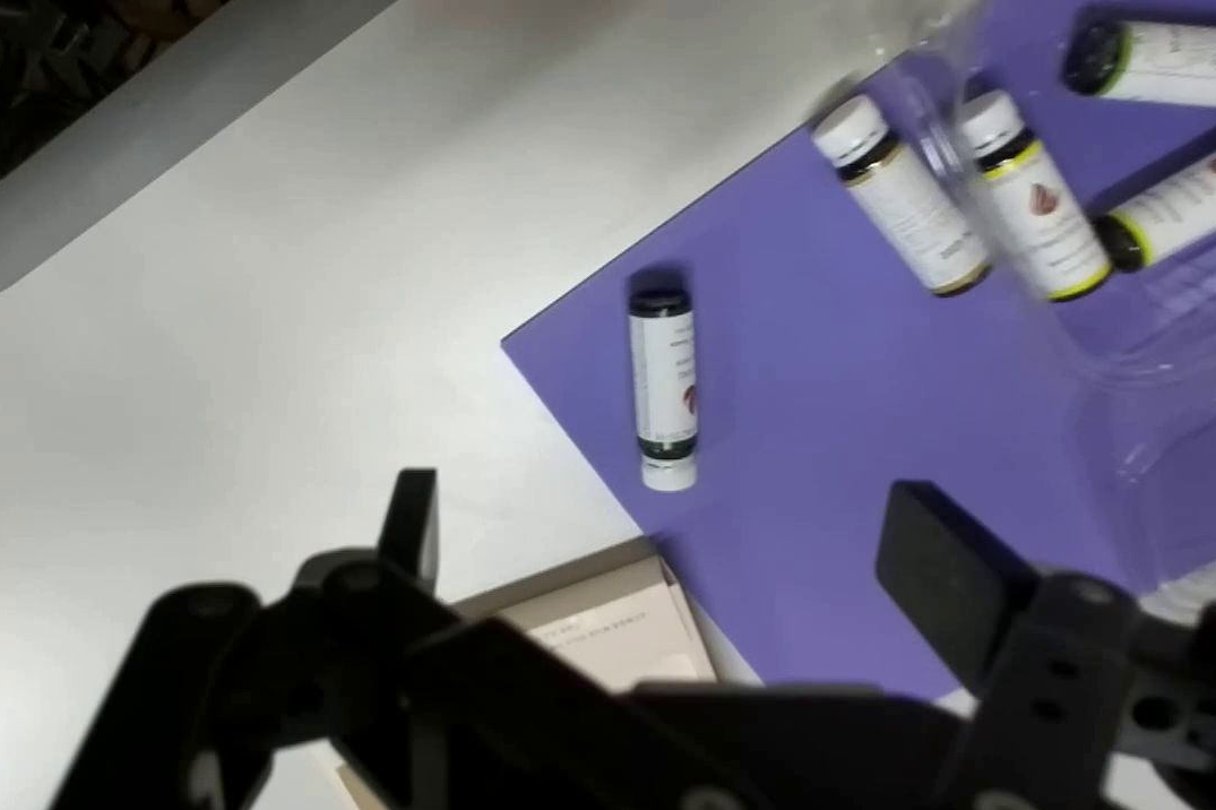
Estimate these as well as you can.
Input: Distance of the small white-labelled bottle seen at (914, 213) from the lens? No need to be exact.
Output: 12 inches.
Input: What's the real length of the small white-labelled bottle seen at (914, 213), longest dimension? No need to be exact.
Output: 3 inches.
